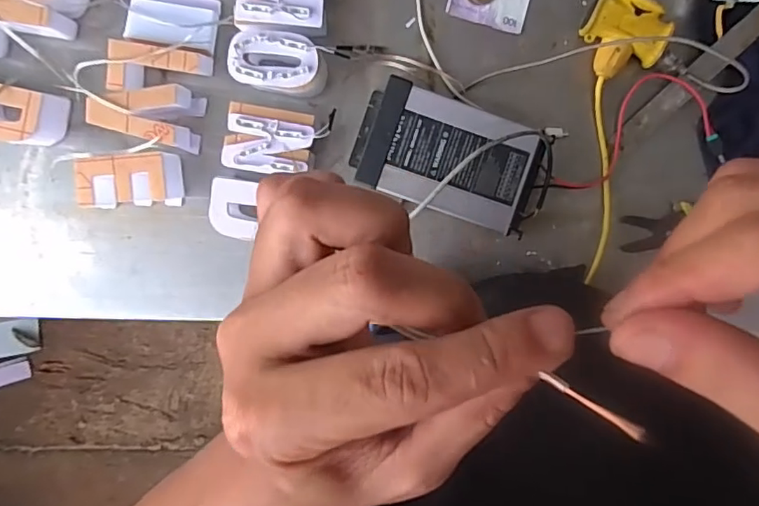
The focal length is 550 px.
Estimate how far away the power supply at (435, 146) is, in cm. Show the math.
Edges: (370, 125), (533, 189)
Physical span ≈ 17.8 cm
Apparent span = √((533 − 370)² + (189 − 125)²) = 175 px
Depth = focal length × physical span ÷ apparent span = 550 × 17.8 ÷ 175 = 55.9 cm
